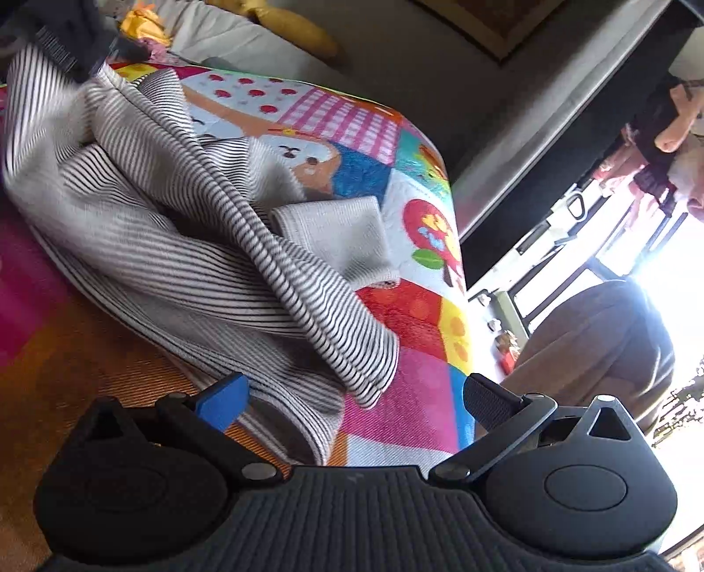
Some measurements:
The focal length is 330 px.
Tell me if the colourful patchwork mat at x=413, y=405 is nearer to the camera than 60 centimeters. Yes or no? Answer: Yes.
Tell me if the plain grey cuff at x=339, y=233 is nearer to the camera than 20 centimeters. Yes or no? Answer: No.
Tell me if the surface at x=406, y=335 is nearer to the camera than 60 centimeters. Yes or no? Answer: Yes.
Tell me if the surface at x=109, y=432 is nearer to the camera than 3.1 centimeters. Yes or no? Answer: No.
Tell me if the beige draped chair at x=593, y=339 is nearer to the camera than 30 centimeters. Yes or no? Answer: No.
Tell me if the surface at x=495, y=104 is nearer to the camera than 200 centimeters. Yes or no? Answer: Yes.
